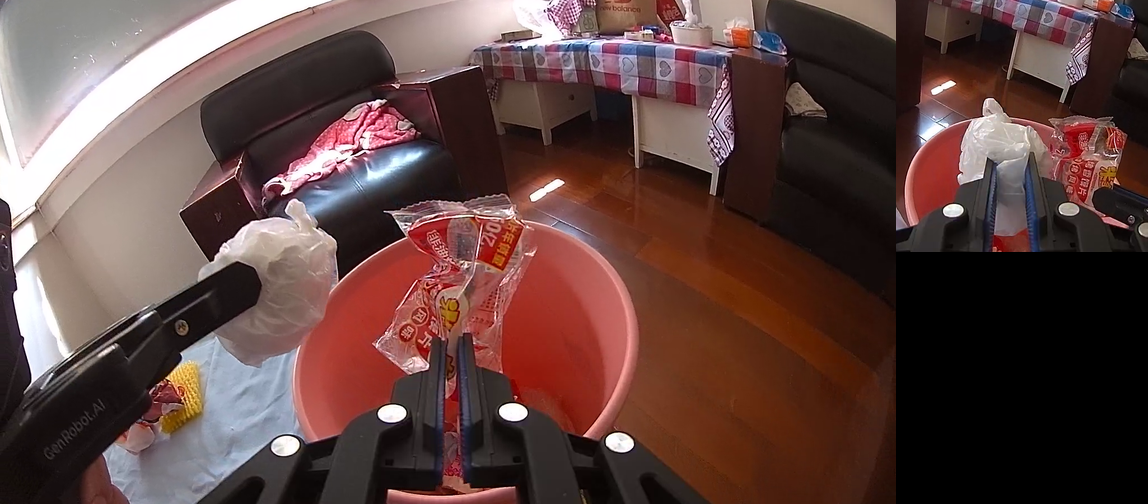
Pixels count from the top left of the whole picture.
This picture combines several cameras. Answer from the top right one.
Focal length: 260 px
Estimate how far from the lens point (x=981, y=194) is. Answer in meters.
0.092 m
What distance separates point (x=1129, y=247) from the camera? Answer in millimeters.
70 mm
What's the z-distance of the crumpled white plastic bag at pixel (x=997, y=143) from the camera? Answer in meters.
0.131 m
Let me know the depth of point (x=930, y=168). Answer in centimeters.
26.0 cm
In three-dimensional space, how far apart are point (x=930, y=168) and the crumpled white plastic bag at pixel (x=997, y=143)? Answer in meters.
0.158 m
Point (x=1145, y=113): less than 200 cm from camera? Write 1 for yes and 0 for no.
1
